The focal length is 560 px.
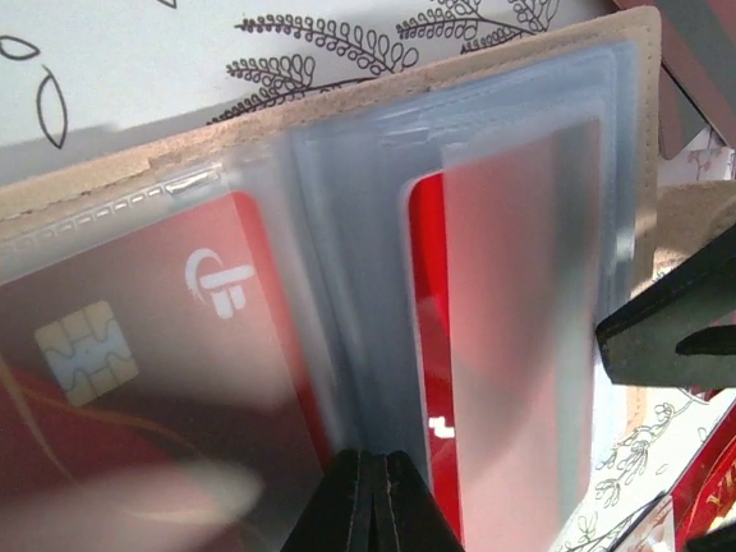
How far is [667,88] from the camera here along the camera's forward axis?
121mm

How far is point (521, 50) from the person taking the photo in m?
0.097

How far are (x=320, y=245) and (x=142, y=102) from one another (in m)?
0.030

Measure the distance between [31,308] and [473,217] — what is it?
63 mm

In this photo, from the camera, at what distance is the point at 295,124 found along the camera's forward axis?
76mm

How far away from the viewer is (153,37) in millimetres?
66

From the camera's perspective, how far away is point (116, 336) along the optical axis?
6.7 cm

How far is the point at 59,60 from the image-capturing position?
0.201 feet

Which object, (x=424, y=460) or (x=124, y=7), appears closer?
(x=124, y=7)

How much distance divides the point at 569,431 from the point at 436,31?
8.9 centimetres

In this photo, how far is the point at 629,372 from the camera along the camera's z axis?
11.4 cm

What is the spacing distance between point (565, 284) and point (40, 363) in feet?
0.291

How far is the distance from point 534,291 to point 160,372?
67mm

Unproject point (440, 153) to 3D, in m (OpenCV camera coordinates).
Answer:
(0.011, -0.019, 0.085)

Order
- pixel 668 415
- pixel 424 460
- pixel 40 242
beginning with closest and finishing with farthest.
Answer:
pixel 40 242, pixel 424 460, pixel 668 415

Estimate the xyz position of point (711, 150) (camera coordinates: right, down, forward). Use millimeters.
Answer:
(89, -32, 142)

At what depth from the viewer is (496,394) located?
10.3 centimetres

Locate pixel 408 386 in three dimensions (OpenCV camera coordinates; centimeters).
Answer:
(0.6, 1.8, 8.9)

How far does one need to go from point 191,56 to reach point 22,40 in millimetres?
18

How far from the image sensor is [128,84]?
0.215 feet

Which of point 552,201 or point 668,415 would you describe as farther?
point 668,415

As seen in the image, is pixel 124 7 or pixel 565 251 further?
pixel 565 251

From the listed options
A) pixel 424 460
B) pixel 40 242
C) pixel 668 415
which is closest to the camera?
pixel 40 242
